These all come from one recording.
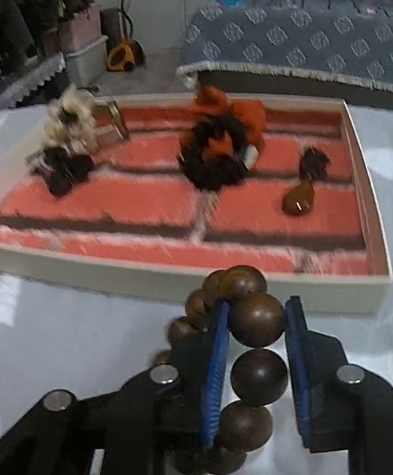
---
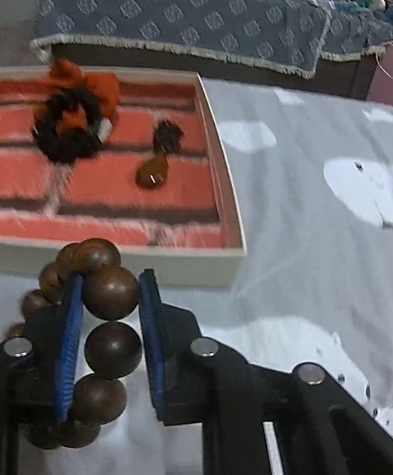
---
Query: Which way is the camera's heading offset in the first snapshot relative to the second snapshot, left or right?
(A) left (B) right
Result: A
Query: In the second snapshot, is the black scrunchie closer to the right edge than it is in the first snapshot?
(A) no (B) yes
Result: A
